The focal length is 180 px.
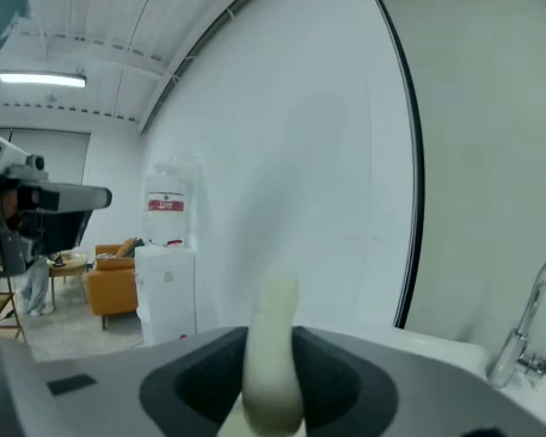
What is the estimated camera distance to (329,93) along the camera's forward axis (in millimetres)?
486

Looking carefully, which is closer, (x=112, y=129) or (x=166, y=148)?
(x=166, y=148)

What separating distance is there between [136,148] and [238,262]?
144.63 inches

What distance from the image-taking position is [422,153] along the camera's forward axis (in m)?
0.42

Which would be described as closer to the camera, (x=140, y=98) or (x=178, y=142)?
(x=178, y=142)

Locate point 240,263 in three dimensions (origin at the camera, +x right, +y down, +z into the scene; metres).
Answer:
(-0.126, 0.174, 0.680)

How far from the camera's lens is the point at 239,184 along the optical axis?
2.381ft

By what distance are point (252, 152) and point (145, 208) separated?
2.253 ft

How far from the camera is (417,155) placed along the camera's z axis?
0.39 m

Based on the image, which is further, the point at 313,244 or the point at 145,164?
the point at 145,164

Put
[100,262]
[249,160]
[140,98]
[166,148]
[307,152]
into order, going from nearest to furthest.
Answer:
[307,152] < [249,160] < [100,262] < [166,148] < [140,98]

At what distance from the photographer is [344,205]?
1.427 ft

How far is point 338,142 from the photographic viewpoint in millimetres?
459

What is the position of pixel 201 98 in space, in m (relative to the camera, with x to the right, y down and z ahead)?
(-0.503, -0.874, 1.135)

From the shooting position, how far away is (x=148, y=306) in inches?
30.19

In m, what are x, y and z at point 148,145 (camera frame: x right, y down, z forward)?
(-1.942, -1.207, 2.437)

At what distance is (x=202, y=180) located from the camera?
963 millimetres

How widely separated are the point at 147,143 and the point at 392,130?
338.4 cm

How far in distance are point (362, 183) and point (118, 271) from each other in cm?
176.6

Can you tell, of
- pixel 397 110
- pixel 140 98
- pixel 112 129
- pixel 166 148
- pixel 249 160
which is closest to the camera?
pixel 397 110

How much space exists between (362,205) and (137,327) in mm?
1836

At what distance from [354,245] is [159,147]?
89.46 inches

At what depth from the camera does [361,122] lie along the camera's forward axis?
1.379 ft
